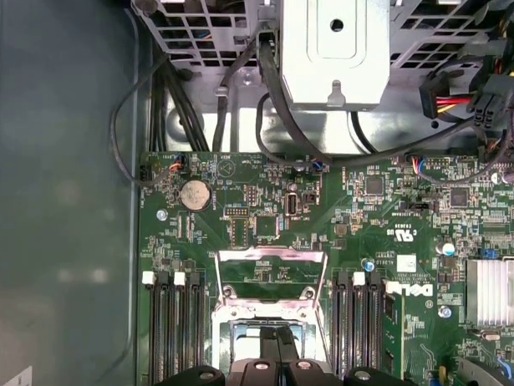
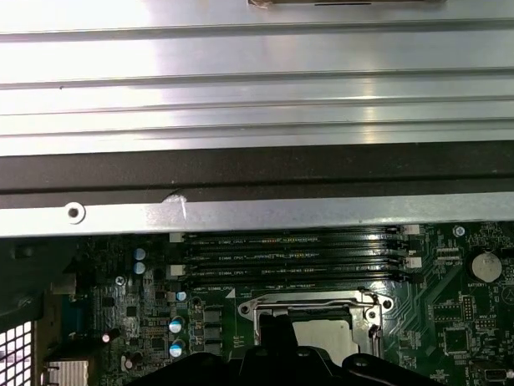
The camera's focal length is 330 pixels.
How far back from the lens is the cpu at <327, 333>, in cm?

Roughly 20.7 cm.

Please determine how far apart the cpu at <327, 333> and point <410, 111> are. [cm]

Roughly 17.4 cm.

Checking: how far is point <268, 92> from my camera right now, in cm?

Roughly 25.3 cm.

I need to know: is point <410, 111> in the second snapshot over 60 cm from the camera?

No.

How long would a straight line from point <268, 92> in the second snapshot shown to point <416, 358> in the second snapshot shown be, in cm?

Roughly 21.3 cm.

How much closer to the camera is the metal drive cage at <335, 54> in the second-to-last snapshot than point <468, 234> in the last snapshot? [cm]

7.4 cm.

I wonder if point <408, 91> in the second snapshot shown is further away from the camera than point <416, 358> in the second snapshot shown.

Yes.

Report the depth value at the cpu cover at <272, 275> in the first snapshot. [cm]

Roughly 22.6 cm.

